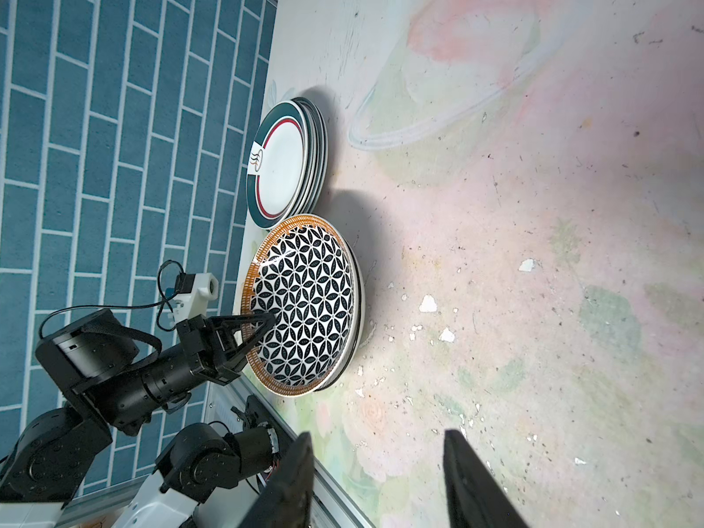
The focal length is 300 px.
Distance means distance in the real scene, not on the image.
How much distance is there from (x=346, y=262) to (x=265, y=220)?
19.6 centimetres

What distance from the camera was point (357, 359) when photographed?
14.62 inches

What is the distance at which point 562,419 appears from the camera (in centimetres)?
20.8

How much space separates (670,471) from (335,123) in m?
0.473

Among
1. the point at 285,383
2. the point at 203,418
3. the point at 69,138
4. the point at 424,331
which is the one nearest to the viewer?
the point at 424,331

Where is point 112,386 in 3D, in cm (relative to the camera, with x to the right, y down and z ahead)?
(-26.5, 12.7, 34.3)

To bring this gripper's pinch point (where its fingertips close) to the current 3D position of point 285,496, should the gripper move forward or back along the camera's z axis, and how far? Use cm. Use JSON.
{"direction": "back", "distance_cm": 2.6}

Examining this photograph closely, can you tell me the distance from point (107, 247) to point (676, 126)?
754 mm

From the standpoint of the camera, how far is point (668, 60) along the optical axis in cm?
18.4

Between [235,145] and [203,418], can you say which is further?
[203,418]

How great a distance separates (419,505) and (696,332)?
26.7 cm

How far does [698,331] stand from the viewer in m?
0.162

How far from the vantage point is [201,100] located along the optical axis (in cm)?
61.0

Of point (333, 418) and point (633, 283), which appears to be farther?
point (333, 418)

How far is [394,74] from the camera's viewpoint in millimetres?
366

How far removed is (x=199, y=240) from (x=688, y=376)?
72.7 cm

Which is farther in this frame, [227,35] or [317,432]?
[227,35]

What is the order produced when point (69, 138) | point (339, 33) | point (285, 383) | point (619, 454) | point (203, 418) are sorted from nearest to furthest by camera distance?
point (619, 454) < point (285, 383) < point (339, 33) < point (69, 138) < point (203, 418)

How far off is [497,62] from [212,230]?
1.959 feet

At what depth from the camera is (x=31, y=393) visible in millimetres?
535

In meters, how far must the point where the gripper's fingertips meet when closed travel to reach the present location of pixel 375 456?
0.290

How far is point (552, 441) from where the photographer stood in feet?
0.694

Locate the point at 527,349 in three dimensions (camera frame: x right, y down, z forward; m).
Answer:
(0.143, 0.064, 0.229)

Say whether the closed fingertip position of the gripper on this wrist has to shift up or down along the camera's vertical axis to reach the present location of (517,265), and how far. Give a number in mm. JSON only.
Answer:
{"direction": "up", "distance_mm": 52}

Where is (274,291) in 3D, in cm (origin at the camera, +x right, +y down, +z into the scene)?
(-10.8, 3.7, 42.7)

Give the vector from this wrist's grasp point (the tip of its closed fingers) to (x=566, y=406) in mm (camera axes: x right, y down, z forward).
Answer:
(153, 45, 113)

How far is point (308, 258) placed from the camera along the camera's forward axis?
40.0cm
